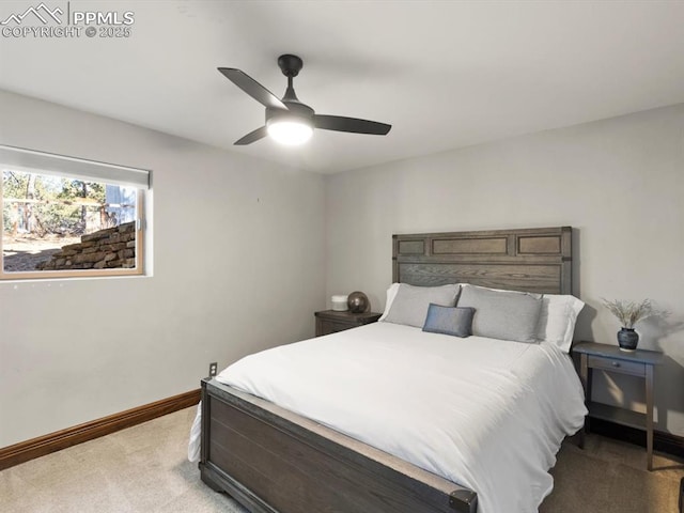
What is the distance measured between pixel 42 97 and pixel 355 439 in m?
2.93

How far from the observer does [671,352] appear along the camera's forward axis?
96.8 inches

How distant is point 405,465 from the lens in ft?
4.12

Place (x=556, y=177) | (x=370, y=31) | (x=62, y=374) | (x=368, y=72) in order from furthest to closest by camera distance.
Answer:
(x=556, y=177), (x=62, y=374), (x=368, y=72), (x=370, y=31)

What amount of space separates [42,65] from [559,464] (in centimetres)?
398

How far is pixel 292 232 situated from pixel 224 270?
99 cm

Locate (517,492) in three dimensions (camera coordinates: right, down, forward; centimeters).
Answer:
(67, 90, 133)

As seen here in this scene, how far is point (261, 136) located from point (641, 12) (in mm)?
1972

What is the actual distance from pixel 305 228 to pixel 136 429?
8.57 ft

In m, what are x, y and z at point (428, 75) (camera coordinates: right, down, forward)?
(0.52, -1.09, 2.10)

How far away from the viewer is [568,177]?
2.89 meters

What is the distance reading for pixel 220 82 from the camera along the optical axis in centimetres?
218

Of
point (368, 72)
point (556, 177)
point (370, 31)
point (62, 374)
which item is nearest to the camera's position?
point (370, 31)

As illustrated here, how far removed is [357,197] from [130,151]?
2389 mm

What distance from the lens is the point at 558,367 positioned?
2.31 meters

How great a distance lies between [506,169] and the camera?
3195 millimetres

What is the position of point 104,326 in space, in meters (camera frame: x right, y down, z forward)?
(-1.84, 0.54, 2.70)

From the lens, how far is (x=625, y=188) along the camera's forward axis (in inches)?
104

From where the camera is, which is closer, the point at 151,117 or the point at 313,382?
the point at 313,382

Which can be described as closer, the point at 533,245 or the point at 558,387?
the point at 558,387

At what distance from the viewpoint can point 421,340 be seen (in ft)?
8.51

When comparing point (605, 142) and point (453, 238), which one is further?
point (453, 238)

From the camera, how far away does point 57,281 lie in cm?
249
